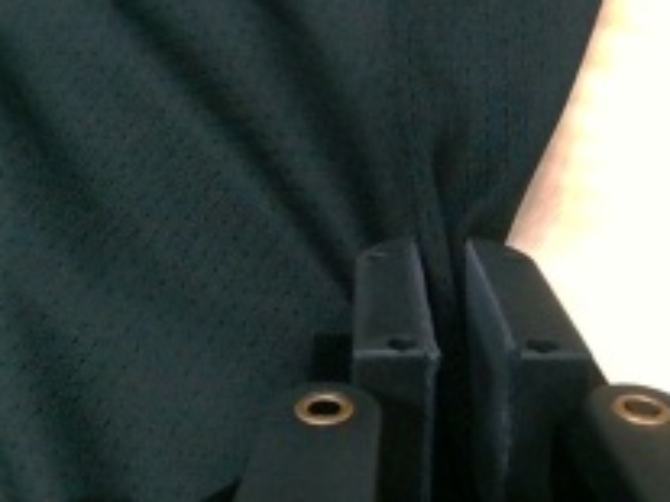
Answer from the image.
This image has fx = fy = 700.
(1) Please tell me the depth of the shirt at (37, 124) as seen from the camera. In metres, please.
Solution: Approximately 0.132 m.
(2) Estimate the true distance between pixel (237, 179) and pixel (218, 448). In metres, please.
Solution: Approximately 0.044 m.
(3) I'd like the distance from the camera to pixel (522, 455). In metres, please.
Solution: Approximately 0.077 m.
